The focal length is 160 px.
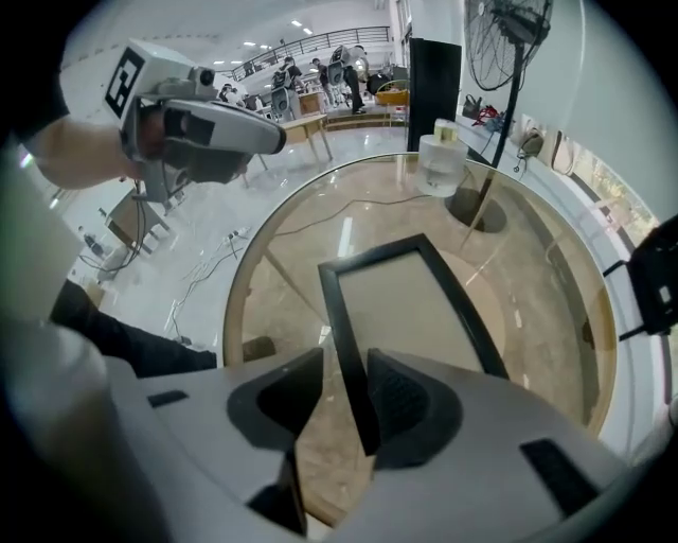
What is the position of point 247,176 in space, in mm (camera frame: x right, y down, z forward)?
(-1146, -1079, 1561)

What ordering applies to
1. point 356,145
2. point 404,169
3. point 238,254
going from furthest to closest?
point 356,145 > point 238,254 > point 404,169

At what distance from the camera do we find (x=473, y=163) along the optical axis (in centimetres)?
26.9

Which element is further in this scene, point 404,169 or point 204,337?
point 204,337

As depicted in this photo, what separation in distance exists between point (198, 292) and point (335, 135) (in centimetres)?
267.1

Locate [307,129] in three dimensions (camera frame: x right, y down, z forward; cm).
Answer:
(-26.9, -101.3, 93.8)

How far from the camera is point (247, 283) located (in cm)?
18.4

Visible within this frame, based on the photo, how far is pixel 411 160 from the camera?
314 millimetres

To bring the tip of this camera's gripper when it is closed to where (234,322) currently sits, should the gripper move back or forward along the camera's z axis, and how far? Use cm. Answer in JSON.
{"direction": "forward", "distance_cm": 4.2}

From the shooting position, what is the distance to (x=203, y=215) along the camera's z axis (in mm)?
1241

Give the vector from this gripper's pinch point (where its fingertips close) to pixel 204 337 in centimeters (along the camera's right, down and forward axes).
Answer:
(-65.7, 28.0, 47.2)

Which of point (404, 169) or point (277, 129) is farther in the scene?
point (404, 169)

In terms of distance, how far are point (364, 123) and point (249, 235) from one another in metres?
2.797

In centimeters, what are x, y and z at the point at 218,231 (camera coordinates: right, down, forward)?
(-95.4, -27.4, 101.1)

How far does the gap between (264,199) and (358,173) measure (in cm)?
112.9

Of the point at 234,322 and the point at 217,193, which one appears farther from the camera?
the point at 217,193

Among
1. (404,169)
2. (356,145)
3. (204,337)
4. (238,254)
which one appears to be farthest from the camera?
(356,145)

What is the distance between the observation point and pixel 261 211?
1045 millimetres

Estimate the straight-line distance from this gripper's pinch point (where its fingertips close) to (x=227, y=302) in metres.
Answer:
0.130

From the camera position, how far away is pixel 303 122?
2.881 feet

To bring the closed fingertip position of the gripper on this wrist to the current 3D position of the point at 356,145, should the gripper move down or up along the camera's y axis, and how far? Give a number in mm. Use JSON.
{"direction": "up", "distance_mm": 1516}

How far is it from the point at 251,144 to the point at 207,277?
1022mm

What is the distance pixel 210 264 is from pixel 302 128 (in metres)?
1.138

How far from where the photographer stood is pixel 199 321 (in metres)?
0.627

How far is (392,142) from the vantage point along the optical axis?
5.278 ft

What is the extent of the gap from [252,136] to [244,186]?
5.943ft

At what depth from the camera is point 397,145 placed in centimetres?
153.0
